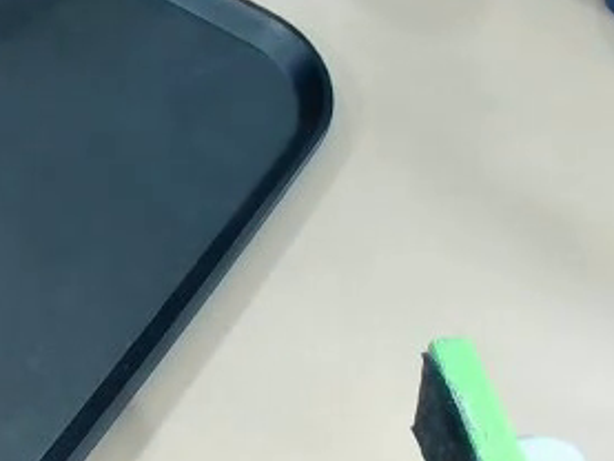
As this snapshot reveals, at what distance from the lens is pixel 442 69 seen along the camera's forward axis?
41.5 centimetres

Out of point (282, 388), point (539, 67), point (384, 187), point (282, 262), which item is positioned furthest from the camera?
point (539, 67)

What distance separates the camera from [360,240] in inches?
13.78

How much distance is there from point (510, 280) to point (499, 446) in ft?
0.819

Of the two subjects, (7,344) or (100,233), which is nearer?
(7,344)

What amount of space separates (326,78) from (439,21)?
0.102m

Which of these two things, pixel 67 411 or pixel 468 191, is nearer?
pixel 67 411

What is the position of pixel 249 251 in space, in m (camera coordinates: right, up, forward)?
(-0.024, -0.009, 0.336)

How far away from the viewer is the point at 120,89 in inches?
14.15

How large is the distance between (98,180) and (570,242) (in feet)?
0.725

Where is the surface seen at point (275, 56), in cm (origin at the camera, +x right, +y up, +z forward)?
(-1.4, 8.5, 38.9)

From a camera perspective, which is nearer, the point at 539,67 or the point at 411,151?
the point at 411,151

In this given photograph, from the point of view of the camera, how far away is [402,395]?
0.317m

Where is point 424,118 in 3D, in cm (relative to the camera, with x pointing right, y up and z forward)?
(5.9, 5.4, 39.4)

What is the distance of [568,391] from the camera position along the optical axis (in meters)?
0.333

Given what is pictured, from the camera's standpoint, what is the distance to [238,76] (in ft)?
1.240

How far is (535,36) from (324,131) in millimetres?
168

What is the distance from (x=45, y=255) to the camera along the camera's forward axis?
1.015 feet

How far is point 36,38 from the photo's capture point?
366 mm

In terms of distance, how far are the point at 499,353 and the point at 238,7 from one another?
8.15 inches

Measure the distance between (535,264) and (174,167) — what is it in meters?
0.170

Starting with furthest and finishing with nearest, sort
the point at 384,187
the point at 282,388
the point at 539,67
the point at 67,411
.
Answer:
1. the point at 539,67
2. the point at 384,187
3. the point at 282,388
4. the point at 67,411

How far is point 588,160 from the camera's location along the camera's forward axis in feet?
1.324
